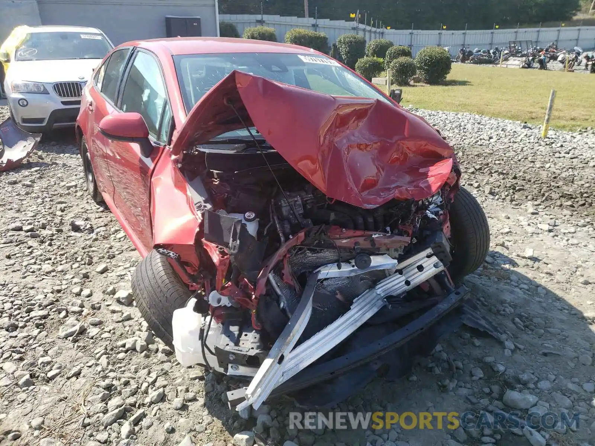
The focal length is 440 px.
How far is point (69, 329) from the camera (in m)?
3.02
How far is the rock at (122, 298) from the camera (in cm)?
332.2
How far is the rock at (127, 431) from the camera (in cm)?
227.0
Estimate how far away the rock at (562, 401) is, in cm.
239.3
